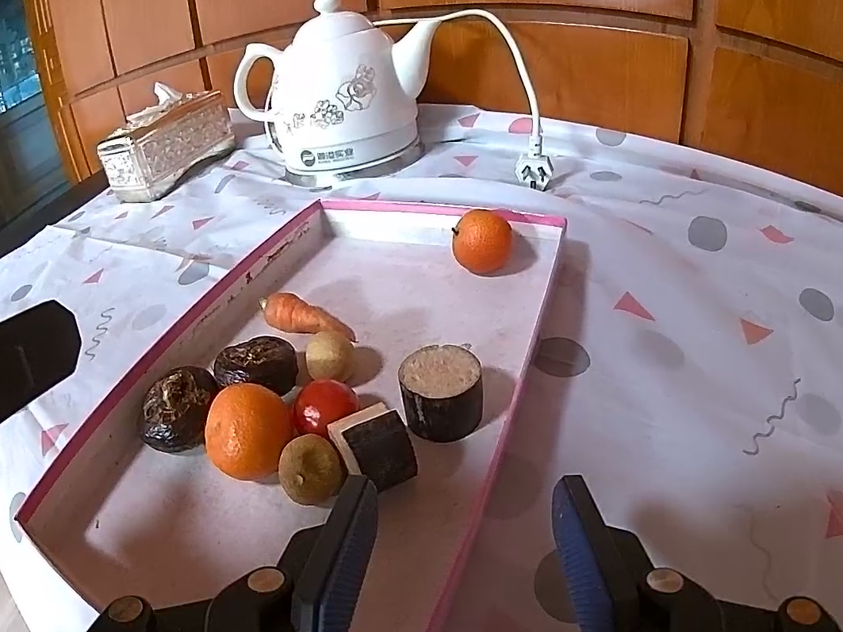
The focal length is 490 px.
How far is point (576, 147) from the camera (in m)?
0.45
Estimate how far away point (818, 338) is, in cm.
25.8
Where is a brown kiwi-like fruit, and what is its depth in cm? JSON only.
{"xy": [312, 469], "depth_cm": 17.2}
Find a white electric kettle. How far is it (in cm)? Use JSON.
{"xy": [347, 108], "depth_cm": 39.6}
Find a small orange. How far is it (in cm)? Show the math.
Location: (483, 241)
Opposite edges: (466, 270), (499, 213)
Size in the image = √((499 - 466)² + (270 - 213)²) = 66 px
Physical size ≈ 3.9 cm
Depth = focal length · physical size / size in the image = 490 · 3.9 / 66 = 29.0 cm
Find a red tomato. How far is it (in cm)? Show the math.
Location: (325, 406)
Opposite edges: (294, 426), (346, 386)
Size in the image = √((346 - 294)² + (426 - 386)²) = 66 px
Physical size ≈ 2.8 cm
Depth = focal length · physical size / size in the image = 490 · 2.8 / 66 = 20.8 cm
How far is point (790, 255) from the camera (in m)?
0.30
